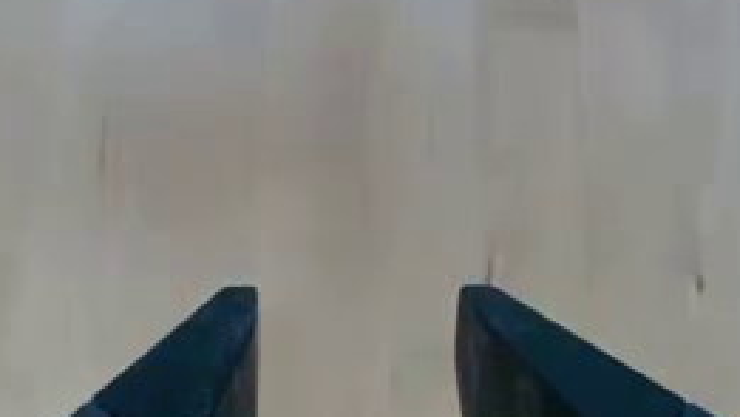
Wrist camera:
The camera is separated from the spot at x=735, y=69 by 0.425 metres.
The camera is separated from the spot at x=625, y=18 by 0.427 metres.
In this image, the depth of the spot at x=52, y=299 is roughly 0.358 metres.
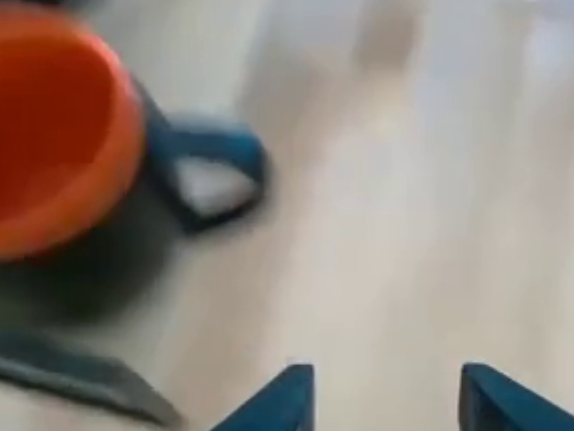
The camera is separated from the spot at x=276, y=254 by 0.464 metres.
The camera is separated from the spot at x=343, y=307 by 0.450 metres.
In this image, the depth of the spot at x=548, y=240 is roughly 0.476 metres.
